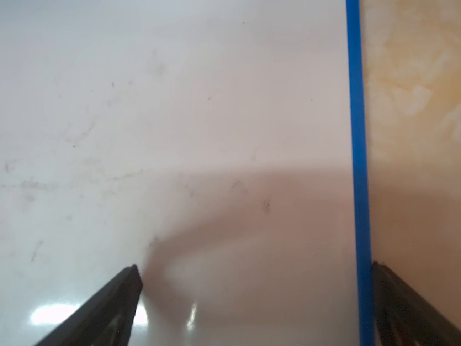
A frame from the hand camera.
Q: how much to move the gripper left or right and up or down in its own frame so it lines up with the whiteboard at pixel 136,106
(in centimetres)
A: left 5.4; up 5.4
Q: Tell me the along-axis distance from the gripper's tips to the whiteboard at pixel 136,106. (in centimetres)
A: 4.7
